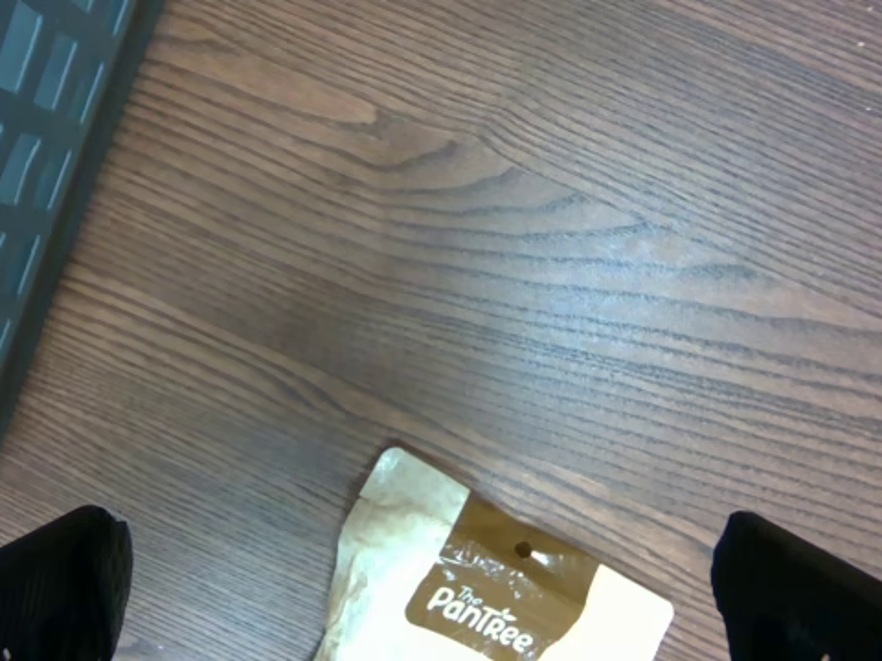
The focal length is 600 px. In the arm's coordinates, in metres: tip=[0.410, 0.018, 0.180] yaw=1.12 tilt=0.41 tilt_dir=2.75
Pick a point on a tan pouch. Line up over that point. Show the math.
Tan pouch: at (460, 586)
Going straight down, the gripper lands at: (417, 386)
Gap right in the picture ≈ 0.021 m
Gap up in the picture ≈ -0.090 m
Picture right, in the arm's axes = (cos(yaw), sin(yaw)) = (cos(1.12), sin(1.12)) = (0.436, 0.900)
Picture up, in the arm's axes = (-sin(yaw), cos(yaw)) = (-0.900, 0.436)
Move = gap right × picture right + gap up × picture up = 0.021 × (0.436, 0.900) + (-0.090) × (-0.900, 0.436) = (0.090, -0.020) m
Goal = tip + move = (0.410, 0.018) + (0.090, -0.020) = (0.500, -0.002) m
Length of the move = √(0.090² + (-0.020)²) = 0.092 m
Lined up to begin with (within 0.02 m)? 0.092 ≥ 0.02, so no
